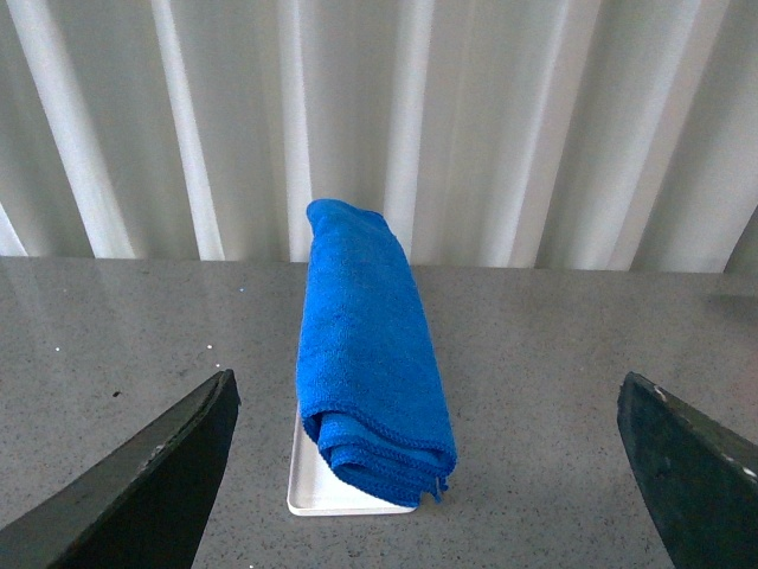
in gripper-cam coordinates, is the tray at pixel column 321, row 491 an up move or a down move?

Down.

How far is the towel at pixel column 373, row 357 from the end of the gripper fingers, in cm?

22.1 centimetres.

What advance is still needed to bring the fingertips level with the tray, in cm?

17.8 centimetres.

Is the tray leftward or rightward of the gripper?

Left.

